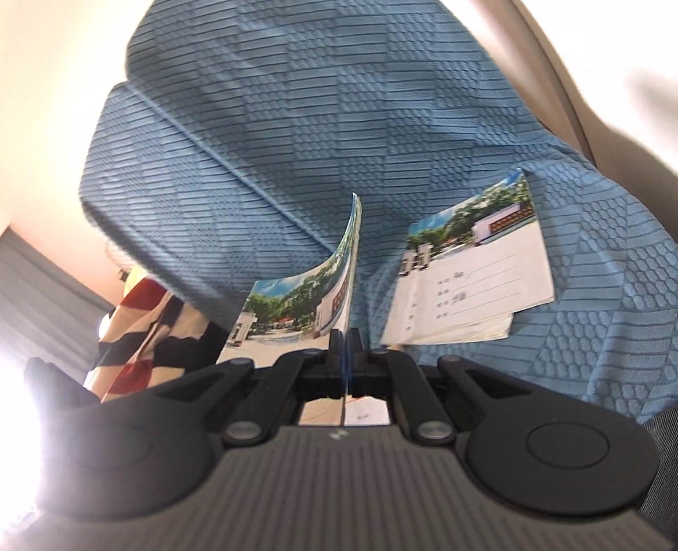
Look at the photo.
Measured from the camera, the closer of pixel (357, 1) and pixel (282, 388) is pixel (282, 388).
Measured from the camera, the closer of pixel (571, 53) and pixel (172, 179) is pixel (571, 53).
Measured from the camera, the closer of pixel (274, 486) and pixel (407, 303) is pixel (274, 486).
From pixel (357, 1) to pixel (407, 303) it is 0.40 meters.
